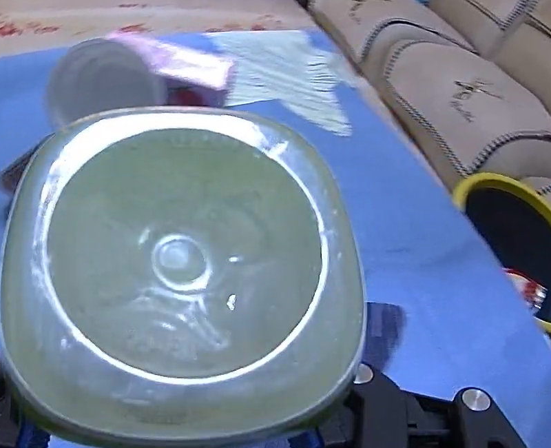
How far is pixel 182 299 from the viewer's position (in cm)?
7.7

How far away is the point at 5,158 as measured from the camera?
28.0 centimetres

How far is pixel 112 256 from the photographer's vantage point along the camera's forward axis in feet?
0.247

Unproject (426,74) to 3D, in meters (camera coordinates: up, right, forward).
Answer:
(0.486, 0.544, 1.331)

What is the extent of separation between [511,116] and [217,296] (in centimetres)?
132.2

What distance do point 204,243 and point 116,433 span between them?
40 millimetres

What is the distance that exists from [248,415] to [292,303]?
0.074 feet

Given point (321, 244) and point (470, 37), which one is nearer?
point (321, 244)

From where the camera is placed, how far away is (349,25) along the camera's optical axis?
1715mm

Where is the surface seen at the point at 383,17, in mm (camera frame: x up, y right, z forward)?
(820, 493, 1573)

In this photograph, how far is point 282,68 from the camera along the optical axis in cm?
44.7

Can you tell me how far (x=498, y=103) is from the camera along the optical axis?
116.2 centimetres

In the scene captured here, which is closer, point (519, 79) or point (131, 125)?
point (131, 125)

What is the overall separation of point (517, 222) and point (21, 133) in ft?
2.043

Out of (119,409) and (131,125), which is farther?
(131,125)

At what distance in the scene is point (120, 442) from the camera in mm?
60

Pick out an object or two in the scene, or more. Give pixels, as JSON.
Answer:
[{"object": "clear plastic bottle", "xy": [180, 280]}]

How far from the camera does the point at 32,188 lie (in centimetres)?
7.3
